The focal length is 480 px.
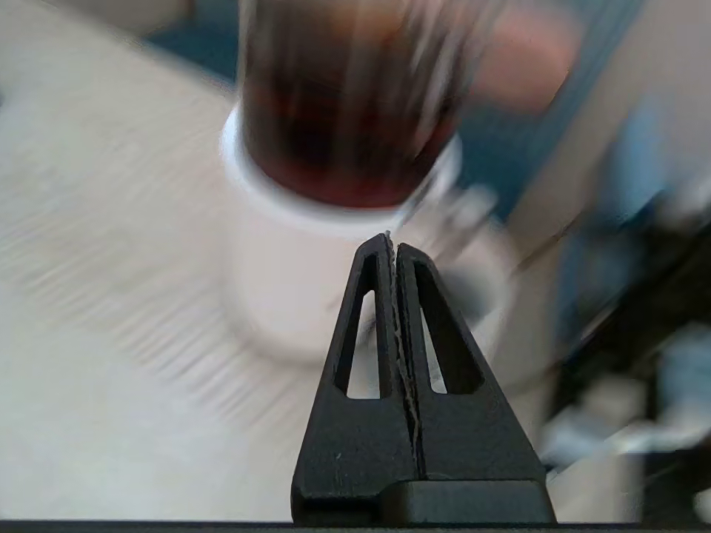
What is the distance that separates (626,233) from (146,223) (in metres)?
0.618

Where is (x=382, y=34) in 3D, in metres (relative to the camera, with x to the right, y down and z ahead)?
(0.016, -0.137, 0.283)

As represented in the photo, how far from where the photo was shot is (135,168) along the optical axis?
70.9cm

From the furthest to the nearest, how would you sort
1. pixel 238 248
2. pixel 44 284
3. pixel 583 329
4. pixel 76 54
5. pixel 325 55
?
1. pixel 76 54
2. pixel 583 329
3. pixel 44 284
4. pixel 238 248
5. pixel 325 55

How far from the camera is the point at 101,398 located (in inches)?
19.50

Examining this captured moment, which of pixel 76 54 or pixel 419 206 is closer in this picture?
pixel 419 206

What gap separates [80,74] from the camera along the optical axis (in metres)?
0.827

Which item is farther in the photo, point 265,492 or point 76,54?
point 76,54

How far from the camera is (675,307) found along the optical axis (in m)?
0.571

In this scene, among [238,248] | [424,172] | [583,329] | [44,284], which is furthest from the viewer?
[583,329]

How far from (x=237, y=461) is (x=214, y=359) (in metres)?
0.121

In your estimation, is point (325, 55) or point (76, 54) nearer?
point (325, 55)

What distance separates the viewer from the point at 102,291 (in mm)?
575

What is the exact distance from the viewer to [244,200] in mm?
401

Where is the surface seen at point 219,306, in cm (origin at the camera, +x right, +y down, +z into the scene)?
(-16.9, 5.0, 59.2)

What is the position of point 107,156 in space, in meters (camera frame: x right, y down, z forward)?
(-0.375, -0.167, 0.715)

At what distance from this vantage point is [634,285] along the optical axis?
58.9 centimetres

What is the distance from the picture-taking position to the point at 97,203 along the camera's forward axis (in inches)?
25.87

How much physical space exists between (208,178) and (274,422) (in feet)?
1.284

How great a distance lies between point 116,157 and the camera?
2.355 feet

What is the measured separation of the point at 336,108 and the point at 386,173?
0.067m

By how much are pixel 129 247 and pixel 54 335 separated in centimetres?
14.5

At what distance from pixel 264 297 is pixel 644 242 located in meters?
0.440
